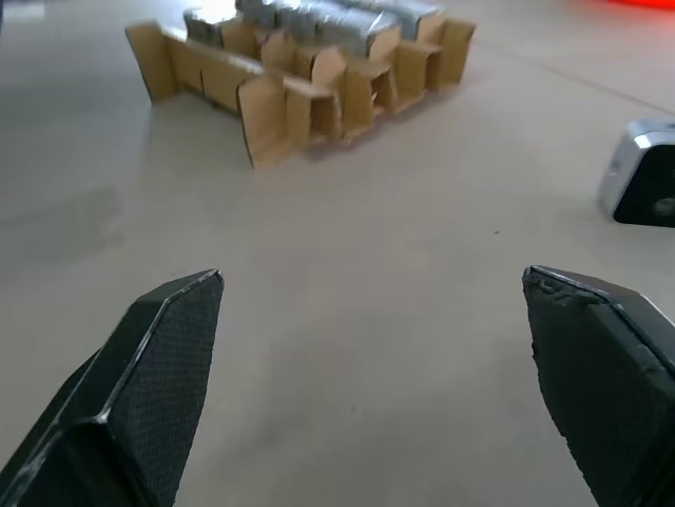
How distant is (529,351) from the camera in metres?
0.113

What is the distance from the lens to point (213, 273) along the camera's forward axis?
96 mm

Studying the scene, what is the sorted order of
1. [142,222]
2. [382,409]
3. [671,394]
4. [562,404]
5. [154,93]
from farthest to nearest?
1. [154,93]
2. [142,222]
3. [382,409]
4. [562,404]
5. [671,394]

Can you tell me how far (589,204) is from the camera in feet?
0.646

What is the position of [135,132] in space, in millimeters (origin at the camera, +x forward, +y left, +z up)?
(274, 130, 78)

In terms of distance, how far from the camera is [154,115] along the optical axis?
0.955 ft

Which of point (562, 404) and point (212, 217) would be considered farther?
point (212, 217)

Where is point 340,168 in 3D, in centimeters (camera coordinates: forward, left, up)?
(23.1, -0.5, 4.6)

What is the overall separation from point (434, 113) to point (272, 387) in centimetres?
21.8

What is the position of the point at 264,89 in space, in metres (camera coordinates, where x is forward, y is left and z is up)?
(0.214, 0.035, 0.083)

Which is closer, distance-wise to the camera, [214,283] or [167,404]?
[167,404]

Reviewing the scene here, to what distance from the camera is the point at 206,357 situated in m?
0.090

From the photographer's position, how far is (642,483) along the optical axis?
60 millimetres

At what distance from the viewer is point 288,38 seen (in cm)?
26.5

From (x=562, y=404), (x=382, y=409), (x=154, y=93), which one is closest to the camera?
(x=562, y=404)

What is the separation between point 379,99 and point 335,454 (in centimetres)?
21.0

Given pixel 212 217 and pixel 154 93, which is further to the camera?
pixel 154 93

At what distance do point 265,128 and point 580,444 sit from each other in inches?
7.91

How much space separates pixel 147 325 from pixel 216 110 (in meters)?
0.256

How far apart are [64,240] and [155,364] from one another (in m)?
0.163

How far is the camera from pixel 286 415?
0.118 metres

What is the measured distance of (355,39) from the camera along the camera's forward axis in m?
0.254

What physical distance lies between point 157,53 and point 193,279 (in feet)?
0.894
